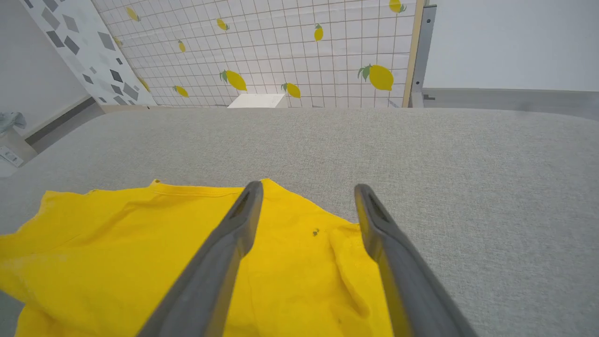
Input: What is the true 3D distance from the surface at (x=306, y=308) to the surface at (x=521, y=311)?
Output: Estimated: 14.8 cm.
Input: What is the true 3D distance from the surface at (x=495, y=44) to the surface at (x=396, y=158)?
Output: Estimated: 82.9 cm.
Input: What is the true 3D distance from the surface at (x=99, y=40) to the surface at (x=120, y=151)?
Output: Estimated: 105.0 cm.
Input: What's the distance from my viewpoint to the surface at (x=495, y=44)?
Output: It's 75.5 cm away.
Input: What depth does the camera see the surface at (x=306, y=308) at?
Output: It's 16.0 cm away.
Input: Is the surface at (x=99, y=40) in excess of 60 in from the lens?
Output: no
